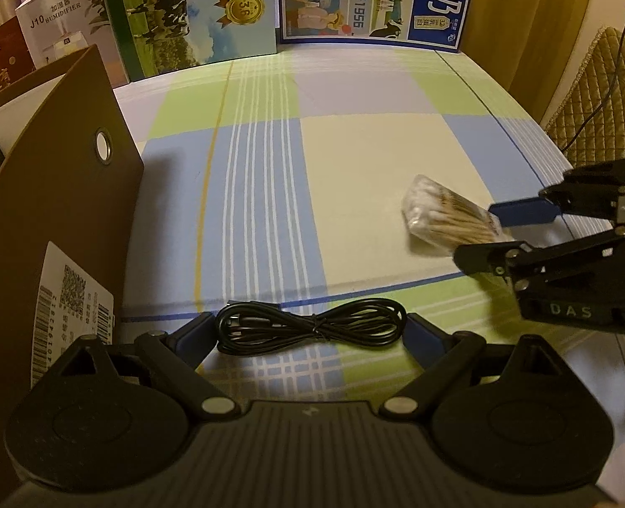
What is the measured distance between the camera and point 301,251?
0.195 m

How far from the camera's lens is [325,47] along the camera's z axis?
36.2cm

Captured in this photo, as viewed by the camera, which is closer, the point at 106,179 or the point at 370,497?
the point at 370,497

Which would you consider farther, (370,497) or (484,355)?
(484,355)

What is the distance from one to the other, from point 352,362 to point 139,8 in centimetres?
41.8

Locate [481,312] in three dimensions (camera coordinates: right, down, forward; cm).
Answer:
(10.6, 3.8, 17.4)

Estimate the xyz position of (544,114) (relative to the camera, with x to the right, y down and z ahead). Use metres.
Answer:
(0.667, -0.389, 0.643)

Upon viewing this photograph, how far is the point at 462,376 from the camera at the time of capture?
73mm

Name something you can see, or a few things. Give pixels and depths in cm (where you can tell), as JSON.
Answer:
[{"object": "tied black cable", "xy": [311, 321]}, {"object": "bench", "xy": [359, 151], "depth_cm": 24.4}, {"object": "brown box", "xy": [58, 192], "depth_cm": 10.8}]

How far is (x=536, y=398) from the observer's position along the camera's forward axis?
2.06 inches

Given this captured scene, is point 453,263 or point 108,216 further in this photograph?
point 453,263

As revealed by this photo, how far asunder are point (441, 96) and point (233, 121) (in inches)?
9.15

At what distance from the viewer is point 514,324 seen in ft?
0.553

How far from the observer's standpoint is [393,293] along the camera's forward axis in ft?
0.595

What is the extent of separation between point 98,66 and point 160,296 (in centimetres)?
15.6

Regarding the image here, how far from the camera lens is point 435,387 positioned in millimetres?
67

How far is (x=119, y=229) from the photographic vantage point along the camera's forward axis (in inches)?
6.99

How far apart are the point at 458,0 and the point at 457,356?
487mm
